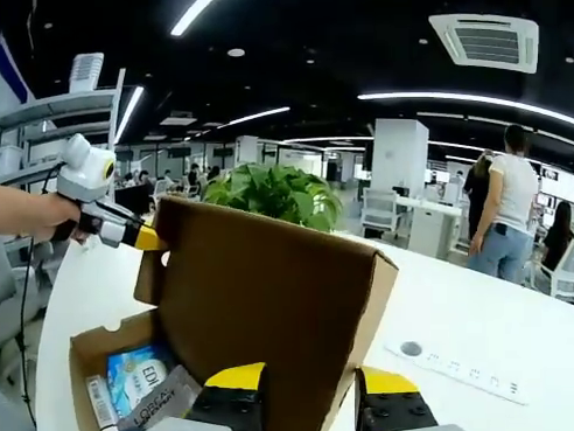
Estimate how far from the lens the blue packet seen at (137, 369) is. Report lengths in m. Just the number.
=> 0.246
how far away is the power strip seen at (457, 372) from the camera in this shot
Report lengths in m. Just the number.
=> 0.266
Camera-to-dark pack seen at (160, 401) range (m)? Just the number.
=> 0.176
What depth does the camera see point (279, 180) at (m)? Just the number.
=> 0.604
